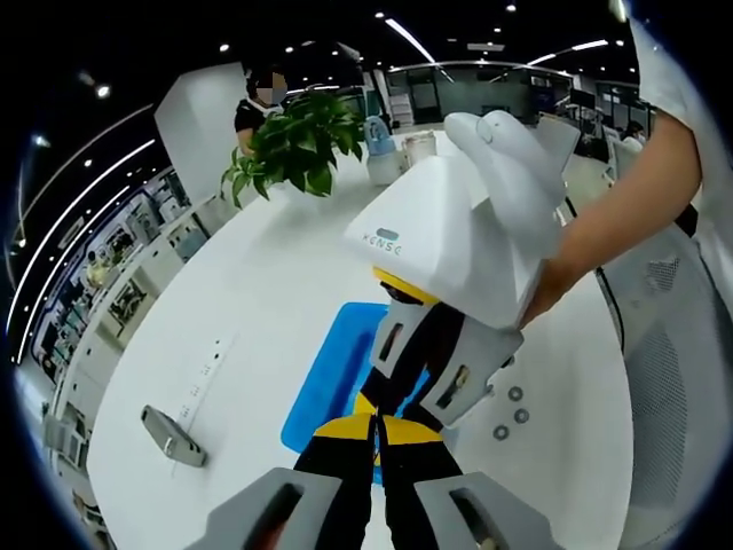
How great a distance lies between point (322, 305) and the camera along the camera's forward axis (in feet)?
1.171

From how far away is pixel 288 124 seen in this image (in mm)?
417

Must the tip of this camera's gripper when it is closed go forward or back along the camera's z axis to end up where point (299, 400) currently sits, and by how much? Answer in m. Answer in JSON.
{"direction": "forward", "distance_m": 0.082}

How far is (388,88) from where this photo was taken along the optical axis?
4074 millimetres

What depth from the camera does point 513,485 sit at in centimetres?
14.1

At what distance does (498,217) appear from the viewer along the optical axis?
6.1 cm

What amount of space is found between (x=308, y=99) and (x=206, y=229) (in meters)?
3.298

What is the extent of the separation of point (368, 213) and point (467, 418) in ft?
0.683

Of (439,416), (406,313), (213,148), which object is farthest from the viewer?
(213,148)

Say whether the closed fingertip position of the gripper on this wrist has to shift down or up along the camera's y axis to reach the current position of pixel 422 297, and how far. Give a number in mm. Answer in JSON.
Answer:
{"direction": "up", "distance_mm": 58}

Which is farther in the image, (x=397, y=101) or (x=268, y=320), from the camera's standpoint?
(x=397, y=101)

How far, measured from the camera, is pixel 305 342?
1.033 feet

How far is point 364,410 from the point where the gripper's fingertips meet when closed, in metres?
0.042

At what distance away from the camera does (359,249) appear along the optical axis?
84mm

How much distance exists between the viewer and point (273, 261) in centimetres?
48.9

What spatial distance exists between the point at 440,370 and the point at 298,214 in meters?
0.648

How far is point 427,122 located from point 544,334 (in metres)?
6.084

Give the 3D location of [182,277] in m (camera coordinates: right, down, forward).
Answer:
(-0.664, -0.064, 0.612)

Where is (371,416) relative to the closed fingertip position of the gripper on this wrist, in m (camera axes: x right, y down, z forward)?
(-0.008, 0.003, -0.003)

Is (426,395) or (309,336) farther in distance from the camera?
(309,336)

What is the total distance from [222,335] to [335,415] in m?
0.276

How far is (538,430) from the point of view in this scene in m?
0.169

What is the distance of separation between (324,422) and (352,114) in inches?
26.52

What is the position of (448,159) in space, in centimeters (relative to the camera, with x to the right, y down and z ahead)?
(2.3, -4.7, 7.1)

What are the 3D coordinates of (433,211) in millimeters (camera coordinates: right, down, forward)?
(16, -26, 68)

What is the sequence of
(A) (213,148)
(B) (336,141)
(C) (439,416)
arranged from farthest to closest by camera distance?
(A) (213,148) > (B) (336,141) > (C) (439,416)

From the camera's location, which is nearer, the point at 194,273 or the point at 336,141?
the point at 336,141
